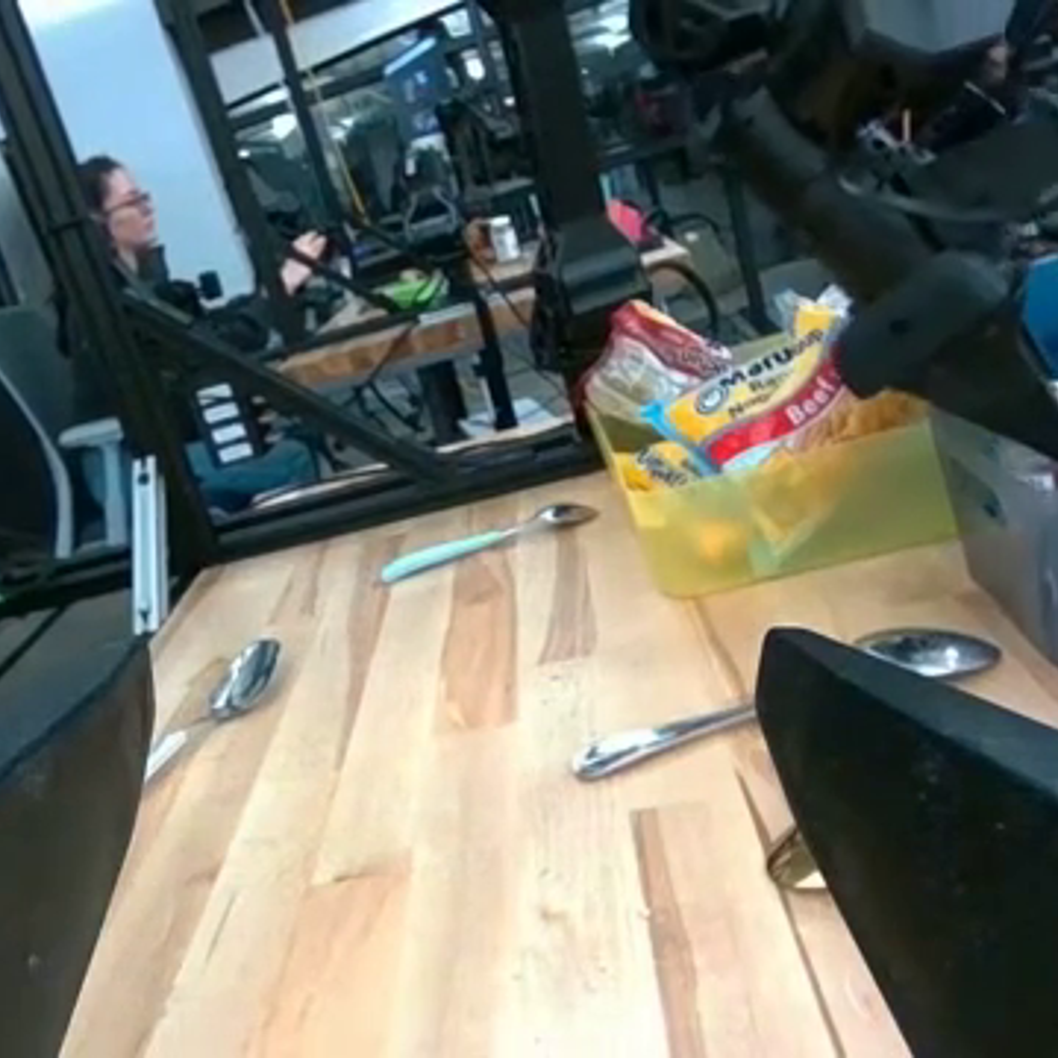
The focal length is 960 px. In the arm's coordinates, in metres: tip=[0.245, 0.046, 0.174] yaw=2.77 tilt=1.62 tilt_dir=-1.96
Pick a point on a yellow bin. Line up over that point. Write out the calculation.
Yellow bin: at (724, 533)
Where the gripper would land: below the picture
Error right in the picture ≈ 0.121 m
Error up in the picture ≈ 0.378 m
Picture right, in the arm's axes = (cos(yaw), sin(yaw)) = (cos(2.77), sin(2.77)) = (-0.932, 0.363)
Picture up, in the arm's axes = (-sin(yaw), cos(yaw)) = (-0.363, -0.932)
Move = error right · picture right + error up · picture up = 0.121 · (-0.932, 0.363) + 0.378 · (-0.363, -0.932) = (-0.250, -0.308) m
Goal = tip + move = (0.245, 0.046) + (-0.250, -0.308) = (-0.005, -0.262) m
Distance to move = √((-0.250)² + (-0.308)²) = 0.397 m
Lined up already (within 0.02 m)? 0.397 ≥ 0.02, so no
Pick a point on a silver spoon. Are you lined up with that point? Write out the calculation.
Silver spoon: at (965, 659)
Where the gripper would land: below the picture
Error right in the picture ≈ 0.175 m
Error up in the picture ≈ 0.257 m
Picture right, in the arm's axes = (cos(yaw), sin(yaw)) = (cos(2.77), sin(2.77)) = (-0.932, 0.363)
Picture up, in the arm's axes = (-sin(yaw), cos(yaw)) = (-0.363, -0.932)
Move = error right · picture right + error up · picture up = 0.175 · (-0.932, 0.363) + 0.257 · (-0.363, -0.932) = (-0.256, -0.176) m
Goal = tip + move = (0.245, 0.046) + (-0.256, -0.176) = (-0.011, -0.130) m
Distance to move = √((-0.256)² + (-0.176)²) = 0.311 m
Lined up (within 0.02 m)? 0.311 ≥ 0.02, so no
